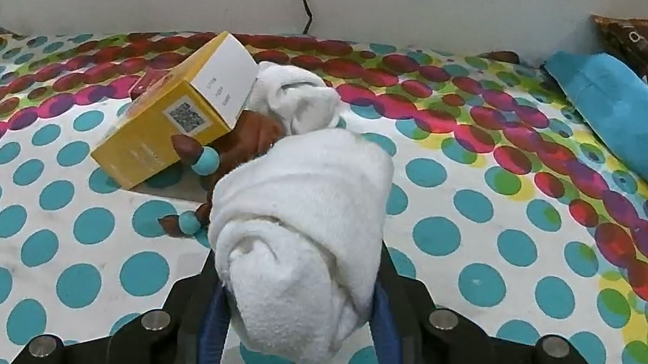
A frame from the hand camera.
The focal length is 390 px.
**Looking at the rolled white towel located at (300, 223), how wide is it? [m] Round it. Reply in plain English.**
A gripper closing on the rolled white towel located at (300, 223) needs an opening of about 0.04 m.

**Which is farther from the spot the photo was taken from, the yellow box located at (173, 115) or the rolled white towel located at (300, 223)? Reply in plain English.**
Measured from the camera, the farther of the yellow box located at (173, 115) and the rolled white towel located at (300, 223) is the yellow box.

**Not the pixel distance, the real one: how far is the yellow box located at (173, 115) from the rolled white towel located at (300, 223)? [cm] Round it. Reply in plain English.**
Going straight from the yellow box located at (173, 115) to the rolled white towel located at (300, 223) covers 9 cm.

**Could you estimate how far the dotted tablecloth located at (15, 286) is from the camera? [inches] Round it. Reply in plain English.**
The dotted tablecloth located at (15, 286) lies at roughly 6 in from the camera.

